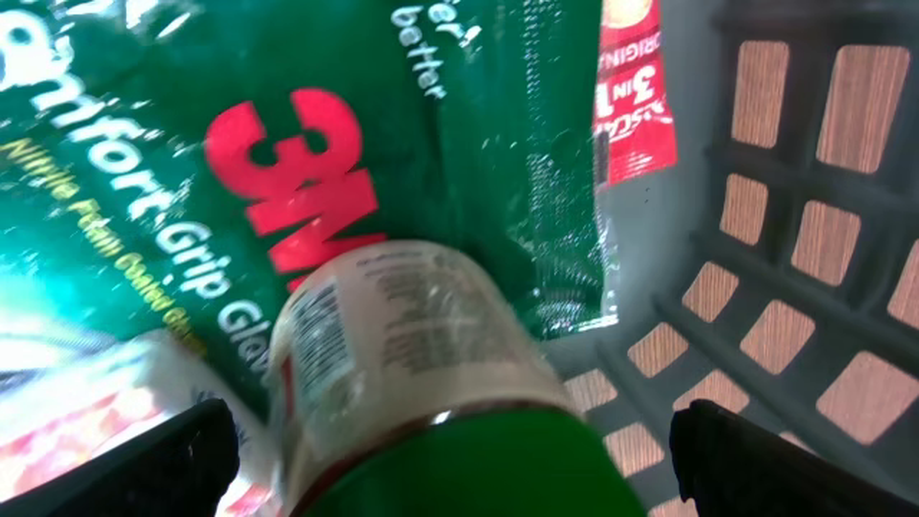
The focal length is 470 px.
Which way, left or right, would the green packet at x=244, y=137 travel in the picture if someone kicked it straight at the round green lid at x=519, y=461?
Right
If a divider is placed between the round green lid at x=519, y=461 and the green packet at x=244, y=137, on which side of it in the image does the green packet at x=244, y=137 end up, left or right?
Left
